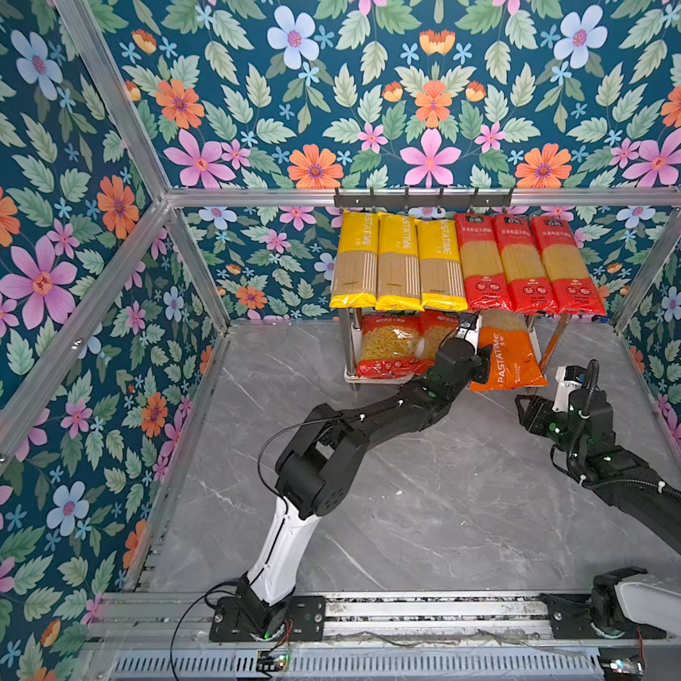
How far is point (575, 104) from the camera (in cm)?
81.0
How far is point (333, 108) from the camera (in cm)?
81.1
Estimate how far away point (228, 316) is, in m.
1.264
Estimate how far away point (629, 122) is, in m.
0.837
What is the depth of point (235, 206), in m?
0.984
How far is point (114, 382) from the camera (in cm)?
83.8
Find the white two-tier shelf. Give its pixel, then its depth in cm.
(350, 375), 103.0 cm
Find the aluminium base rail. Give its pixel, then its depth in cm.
(521, 621), 76.5 cm
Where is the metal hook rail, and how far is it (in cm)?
(441, 201), 93.3 cm
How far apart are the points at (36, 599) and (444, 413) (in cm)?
71.3
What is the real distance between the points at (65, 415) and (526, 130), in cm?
101.2
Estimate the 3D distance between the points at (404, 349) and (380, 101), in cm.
53.3
